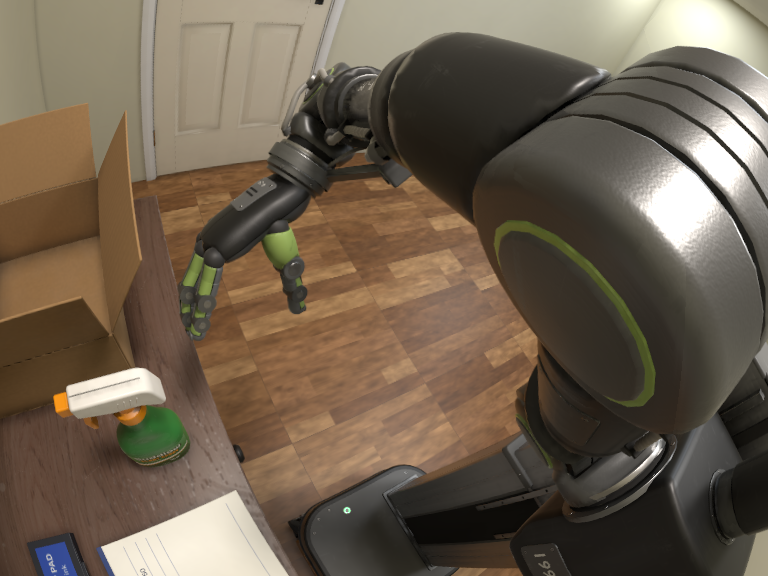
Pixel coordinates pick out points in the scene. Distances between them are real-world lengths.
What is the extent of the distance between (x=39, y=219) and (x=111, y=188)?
218mm

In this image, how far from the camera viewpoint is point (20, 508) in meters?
0.276

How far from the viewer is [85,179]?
0.454 meters

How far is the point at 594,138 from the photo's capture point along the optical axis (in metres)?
0.063

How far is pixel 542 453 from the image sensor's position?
267mm

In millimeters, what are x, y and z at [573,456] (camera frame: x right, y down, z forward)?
(133, 118, 229)

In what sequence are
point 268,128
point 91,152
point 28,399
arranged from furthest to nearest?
point 268,128
point 91,152
point 28,399

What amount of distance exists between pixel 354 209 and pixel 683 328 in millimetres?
2037

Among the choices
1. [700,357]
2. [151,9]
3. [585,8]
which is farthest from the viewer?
[585,8]

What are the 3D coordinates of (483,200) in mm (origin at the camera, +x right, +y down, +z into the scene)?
(25, -22, 94)

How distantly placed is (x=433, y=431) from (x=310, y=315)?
68.0 centimetres

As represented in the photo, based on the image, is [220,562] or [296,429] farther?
[296,429]

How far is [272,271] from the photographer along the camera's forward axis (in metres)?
1.617

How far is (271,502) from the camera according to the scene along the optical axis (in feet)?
3.527

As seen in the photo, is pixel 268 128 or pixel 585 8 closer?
pixel 268 128

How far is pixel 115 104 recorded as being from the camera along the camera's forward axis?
125.8 cm

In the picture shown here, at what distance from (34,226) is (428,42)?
2.208ft

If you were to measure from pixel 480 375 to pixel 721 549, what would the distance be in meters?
1.514

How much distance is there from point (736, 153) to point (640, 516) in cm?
27.7

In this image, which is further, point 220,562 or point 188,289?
point 220,562

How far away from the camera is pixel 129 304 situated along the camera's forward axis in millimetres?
509

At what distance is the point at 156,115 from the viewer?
4.703 feet

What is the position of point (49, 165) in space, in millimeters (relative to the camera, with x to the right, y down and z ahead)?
(-506, -185, 404)
